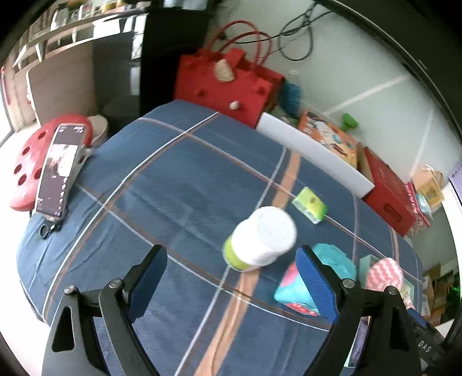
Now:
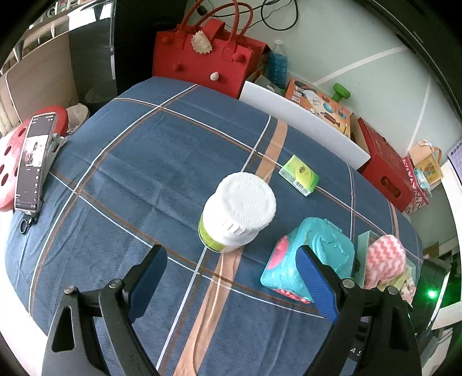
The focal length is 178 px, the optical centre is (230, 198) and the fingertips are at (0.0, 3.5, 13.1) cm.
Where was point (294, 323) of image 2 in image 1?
[303, 335]
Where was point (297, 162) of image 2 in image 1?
[308, 193]
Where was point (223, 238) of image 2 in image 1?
[250, 258]
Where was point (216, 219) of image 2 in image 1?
[247, 243]
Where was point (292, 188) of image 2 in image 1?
[303, 217]
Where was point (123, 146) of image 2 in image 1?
[152, 168]
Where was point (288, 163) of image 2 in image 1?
[301, 194]
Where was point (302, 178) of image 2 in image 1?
[312, 208]
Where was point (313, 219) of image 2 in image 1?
[321, 244]
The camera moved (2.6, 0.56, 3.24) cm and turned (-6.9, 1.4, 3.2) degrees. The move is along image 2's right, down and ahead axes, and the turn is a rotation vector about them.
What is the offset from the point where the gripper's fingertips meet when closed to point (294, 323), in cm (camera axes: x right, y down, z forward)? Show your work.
Match in image 1: (303, 335)
Lens distortion: too large to triangulate
Estimated depth: about 18.4 cm
Right of the camera: about 8.7 cm
Down from the camera: about 16.7 cm
From the fingertips = (right, down, depth) - fingertips = (8.7, 16.7, 18.4) - (0.0, 3.5, 13.1) = (8.7, 13.2, 5.3) cm
Between the fingers? no
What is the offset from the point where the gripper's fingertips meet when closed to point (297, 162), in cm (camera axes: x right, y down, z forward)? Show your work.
Match in image 1: (308, 193)
Lens distortion: small
Without the rotation = (308, 193) rotated by (6.9, -1.4, -3.2) degrees = (303, 167)
Shift in x = 303 - 297 = 6 px, too small to triangulate
Estimated depth: about 28.8 cm
Right of the camera: about 11.6 cm
Down from the camera: about -6.4 cm
From the fingertips = (right, down, depth) - fingertips = (11.6, -6.4, 28.8) - (0.0, 3.5, 13.1) = (11.6, -9.9, 15.7) cm
Between the fingers? no
